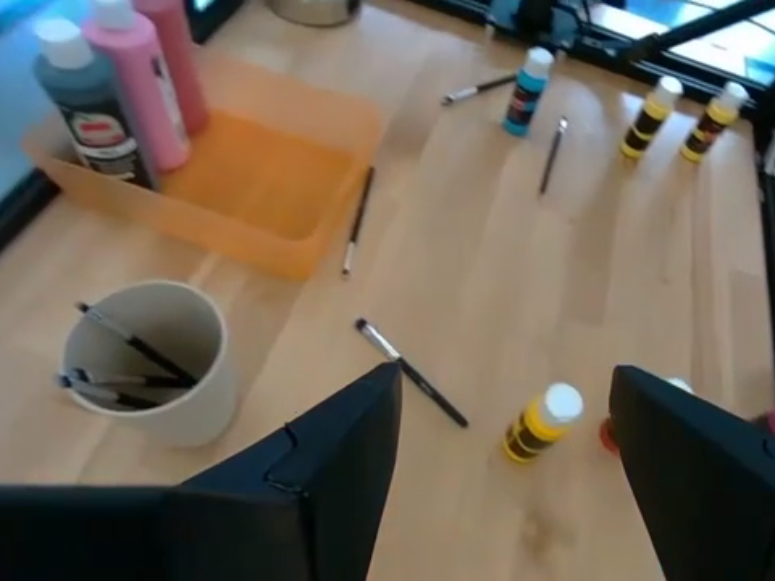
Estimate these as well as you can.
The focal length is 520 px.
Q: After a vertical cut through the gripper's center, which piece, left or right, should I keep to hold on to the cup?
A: Left.
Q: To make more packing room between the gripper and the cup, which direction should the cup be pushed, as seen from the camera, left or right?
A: Left.
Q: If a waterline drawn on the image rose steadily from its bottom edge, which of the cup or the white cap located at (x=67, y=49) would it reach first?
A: The cup.
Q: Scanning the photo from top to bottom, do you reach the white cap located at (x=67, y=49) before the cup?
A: Yes.
